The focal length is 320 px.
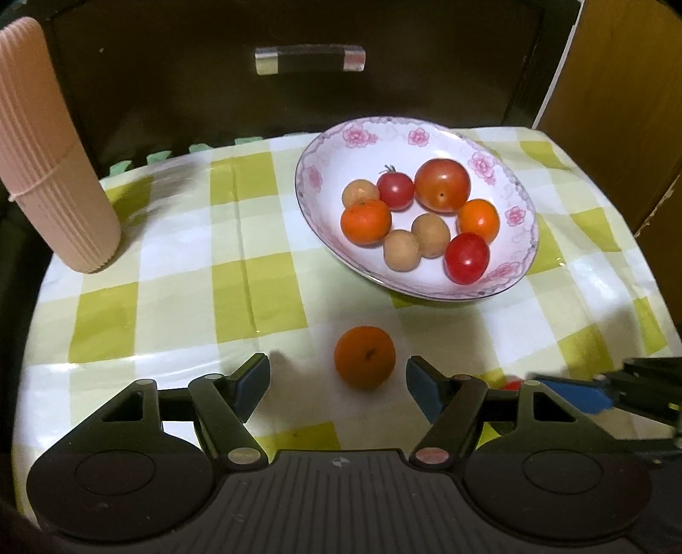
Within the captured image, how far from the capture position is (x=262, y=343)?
0.599 ft

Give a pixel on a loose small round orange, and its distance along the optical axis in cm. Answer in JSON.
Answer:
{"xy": [365, 357], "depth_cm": 15.8}

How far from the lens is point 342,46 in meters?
0.214

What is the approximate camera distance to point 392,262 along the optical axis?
195 mm

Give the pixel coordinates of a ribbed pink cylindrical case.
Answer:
(47, 162)

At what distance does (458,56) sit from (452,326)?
255mm

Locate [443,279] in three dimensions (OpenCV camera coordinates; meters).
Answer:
(0.068, -0.006, 0.202)

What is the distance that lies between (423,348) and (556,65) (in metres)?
0.352

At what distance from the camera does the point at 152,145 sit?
0.253 metres

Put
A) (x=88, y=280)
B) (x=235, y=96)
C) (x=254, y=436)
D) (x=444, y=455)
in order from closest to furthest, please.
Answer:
(x=444, y=455)
(x=254, y=436)
(x=88, y=280)
(x=235, y=96)

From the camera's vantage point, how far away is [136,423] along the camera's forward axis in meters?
0.064

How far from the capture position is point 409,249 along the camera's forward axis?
0.628 ft

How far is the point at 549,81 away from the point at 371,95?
220mm

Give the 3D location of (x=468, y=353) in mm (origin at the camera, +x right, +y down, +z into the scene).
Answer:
(82, 41, 190)

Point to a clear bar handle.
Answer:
[310, 60]

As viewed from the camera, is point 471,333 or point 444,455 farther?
point 471,333

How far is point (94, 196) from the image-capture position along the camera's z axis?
0.529ft

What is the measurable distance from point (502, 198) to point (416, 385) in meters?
0.192

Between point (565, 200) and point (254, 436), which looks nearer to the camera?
point (254, 436)

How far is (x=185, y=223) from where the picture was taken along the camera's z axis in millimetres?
222
